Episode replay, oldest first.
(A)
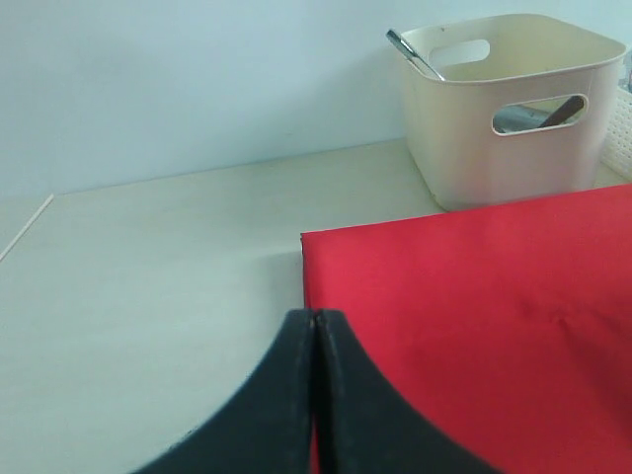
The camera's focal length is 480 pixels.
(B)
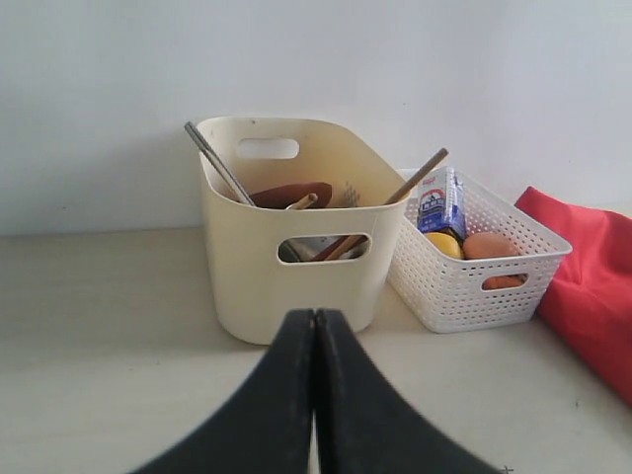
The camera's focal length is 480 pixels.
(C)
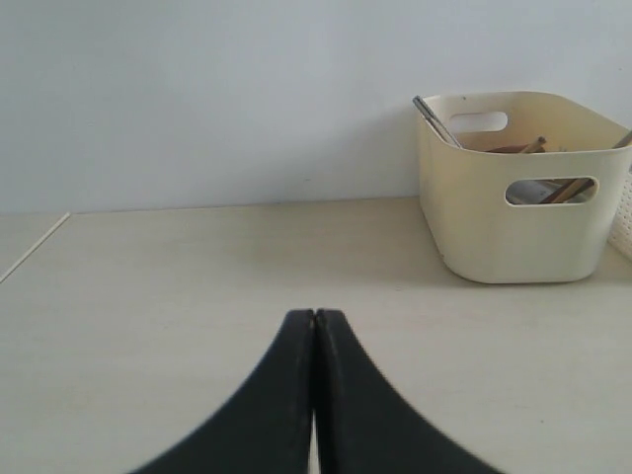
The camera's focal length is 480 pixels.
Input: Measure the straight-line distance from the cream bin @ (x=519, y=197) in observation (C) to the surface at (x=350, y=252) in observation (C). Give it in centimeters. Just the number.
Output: 18.6
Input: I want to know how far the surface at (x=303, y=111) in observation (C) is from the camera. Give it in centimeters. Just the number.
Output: 61.9
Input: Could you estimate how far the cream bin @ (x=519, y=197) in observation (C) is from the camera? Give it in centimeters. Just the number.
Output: 46.5
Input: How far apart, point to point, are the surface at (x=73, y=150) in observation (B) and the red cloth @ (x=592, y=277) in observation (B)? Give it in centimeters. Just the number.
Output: 59.1
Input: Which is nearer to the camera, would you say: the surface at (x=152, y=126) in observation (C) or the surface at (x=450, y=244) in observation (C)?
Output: surface at (x=450, y=244) in observation (C)
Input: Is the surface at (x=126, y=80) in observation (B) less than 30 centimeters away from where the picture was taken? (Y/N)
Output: N
